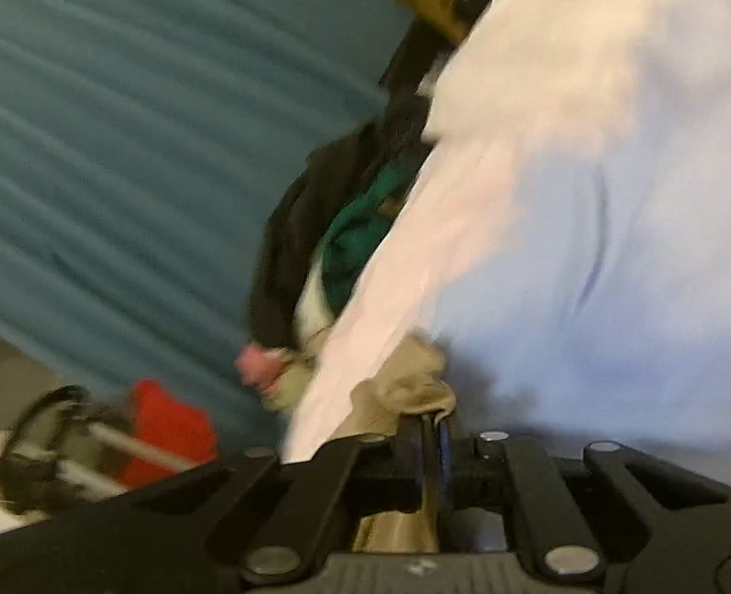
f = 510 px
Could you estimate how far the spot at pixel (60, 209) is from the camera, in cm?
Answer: It's about 128.3 cm away.
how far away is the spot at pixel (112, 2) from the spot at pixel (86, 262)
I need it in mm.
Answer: I'd say 811 mm.
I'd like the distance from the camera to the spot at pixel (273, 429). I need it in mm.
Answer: The depth is 1392 mm.
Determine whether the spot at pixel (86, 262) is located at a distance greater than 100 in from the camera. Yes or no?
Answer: No
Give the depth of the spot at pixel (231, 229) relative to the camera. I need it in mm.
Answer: Depth: 1407 mm.
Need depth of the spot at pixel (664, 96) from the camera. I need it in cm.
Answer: The camera is 16.0 cm from the spot at pixel (664, 96).
